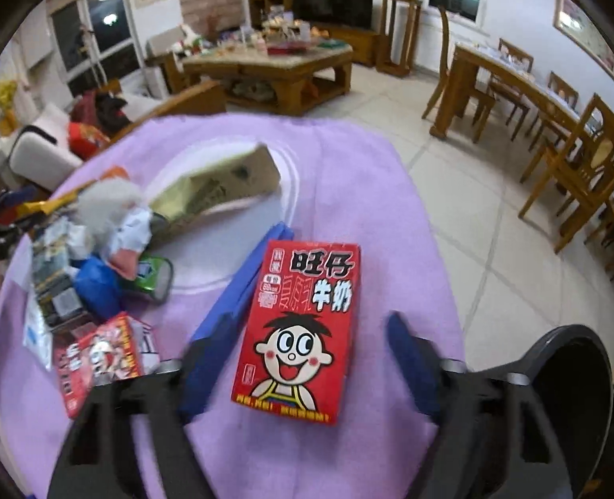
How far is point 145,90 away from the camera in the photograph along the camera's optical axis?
2.097m

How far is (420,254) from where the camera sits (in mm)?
162

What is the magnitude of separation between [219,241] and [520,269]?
4.701 feet

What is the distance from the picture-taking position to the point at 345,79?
163.9 cm

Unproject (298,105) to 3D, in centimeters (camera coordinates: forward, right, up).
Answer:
(143.2, -5.8, 94.8)

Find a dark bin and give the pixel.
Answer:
(573, 387)

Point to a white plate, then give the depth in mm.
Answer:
(282, 212), 189 mm

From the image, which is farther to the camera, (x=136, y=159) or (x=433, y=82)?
(x=433, y=82)

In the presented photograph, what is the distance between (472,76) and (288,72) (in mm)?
1573

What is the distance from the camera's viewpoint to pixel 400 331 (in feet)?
0.302

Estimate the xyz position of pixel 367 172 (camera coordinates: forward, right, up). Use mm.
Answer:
(217, 55, 71)

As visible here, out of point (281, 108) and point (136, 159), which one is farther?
point (281, 108)

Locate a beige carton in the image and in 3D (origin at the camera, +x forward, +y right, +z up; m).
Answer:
(223,185), at (0.155, -0.056, 0.043)

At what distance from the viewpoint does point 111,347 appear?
0.098 meters

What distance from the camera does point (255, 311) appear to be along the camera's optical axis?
0.115 meters

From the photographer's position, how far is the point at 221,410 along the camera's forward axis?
115mm

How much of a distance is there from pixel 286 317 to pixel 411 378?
0.062 metres

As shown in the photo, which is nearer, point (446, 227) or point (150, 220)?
point (150, 220)

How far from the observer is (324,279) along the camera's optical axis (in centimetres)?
11.9

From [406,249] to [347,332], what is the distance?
8.8 centimetres
